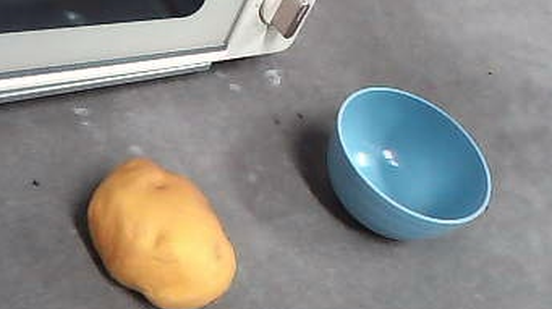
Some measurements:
1. Tell me the distance between the bowl at x=408, y=164 and the potato at x=164, y=235.
24cm.
2. Need depth of the bowl from the camera.
56cm.
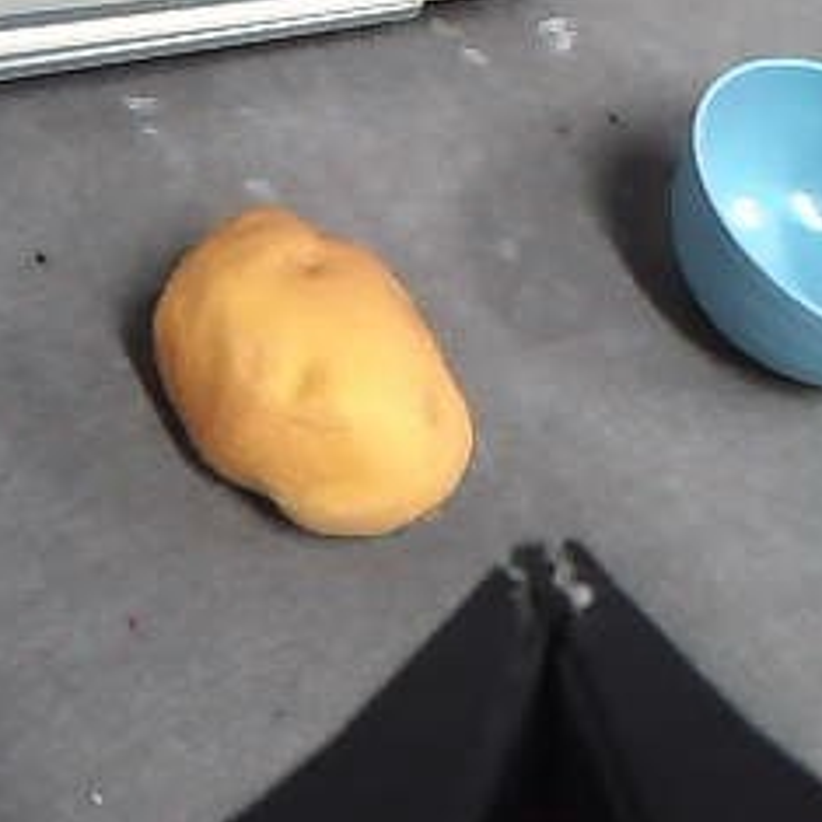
3. Need depth of the tan-orange potato from the camera.
39cm.
